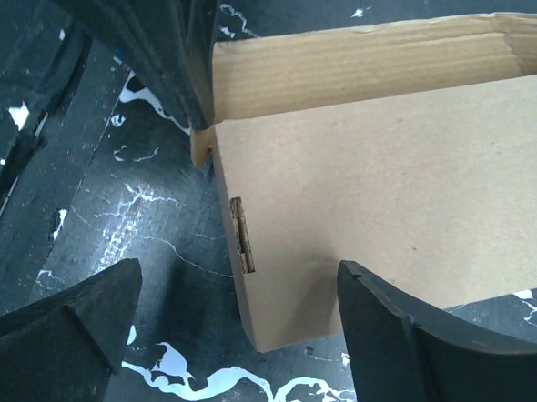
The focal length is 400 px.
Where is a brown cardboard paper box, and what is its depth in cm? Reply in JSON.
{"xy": [423, 150], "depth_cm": 16.3}
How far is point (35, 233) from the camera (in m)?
0.204
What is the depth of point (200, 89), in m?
0.153
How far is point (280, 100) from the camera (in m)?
0.185
